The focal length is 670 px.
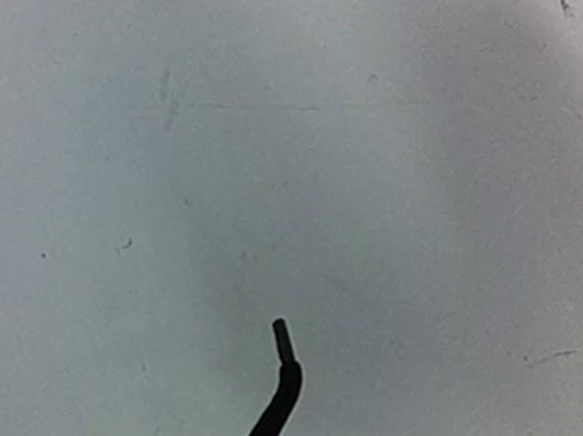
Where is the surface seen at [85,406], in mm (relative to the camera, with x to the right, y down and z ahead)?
(-73, 66, 222)

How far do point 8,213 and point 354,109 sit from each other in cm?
14.4

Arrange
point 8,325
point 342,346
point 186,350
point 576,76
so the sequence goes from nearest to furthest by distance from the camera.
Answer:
point 576,76 < point 342,346 < point 186,350 < point 8,325

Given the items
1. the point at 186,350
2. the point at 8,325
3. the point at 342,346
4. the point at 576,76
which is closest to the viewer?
the point at 576,76

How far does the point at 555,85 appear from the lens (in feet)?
0.547

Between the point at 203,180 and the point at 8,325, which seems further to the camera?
the point at 8,325

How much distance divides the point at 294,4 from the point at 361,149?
2.07 inches

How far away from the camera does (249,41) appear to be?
207mm

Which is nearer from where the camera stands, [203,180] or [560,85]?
[560,85]

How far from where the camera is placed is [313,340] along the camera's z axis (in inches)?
7.44

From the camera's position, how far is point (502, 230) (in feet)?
0.556

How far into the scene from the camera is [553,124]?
16.6cm

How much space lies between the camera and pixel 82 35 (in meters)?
0.238

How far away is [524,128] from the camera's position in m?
0.169

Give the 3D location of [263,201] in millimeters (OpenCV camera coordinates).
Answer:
(-8, -5, 200)

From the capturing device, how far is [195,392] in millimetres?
204

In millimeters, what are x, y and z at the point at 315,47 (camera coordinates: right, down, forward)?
(7, -52, 197)

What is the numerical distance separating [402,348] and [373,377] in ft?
0.038

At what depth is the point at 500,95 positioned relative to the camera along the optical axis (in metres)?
0.172

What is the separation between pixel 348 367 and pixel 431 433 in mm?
30

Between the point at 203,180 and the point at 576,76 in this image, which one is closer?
the point at 576,76

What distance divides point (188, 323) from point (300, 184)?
2.24 inches

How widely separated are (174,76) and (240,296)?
0.253ft
